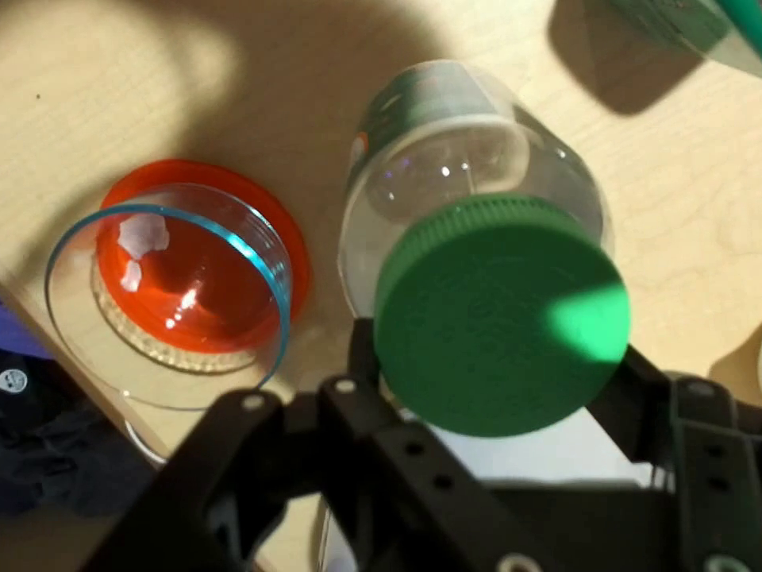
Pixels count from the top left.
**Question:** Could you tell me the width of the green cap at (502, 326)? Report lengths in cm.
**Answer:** 5.5cm

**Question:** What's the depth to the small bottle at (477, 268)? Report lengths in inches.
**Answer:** 4.9in

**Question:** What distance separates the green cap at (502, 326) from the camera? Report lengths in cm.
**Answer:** 12.9cm

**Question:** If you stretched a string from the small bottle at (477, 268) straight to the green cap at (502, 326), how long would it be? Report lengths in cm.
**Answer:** 1.5cm

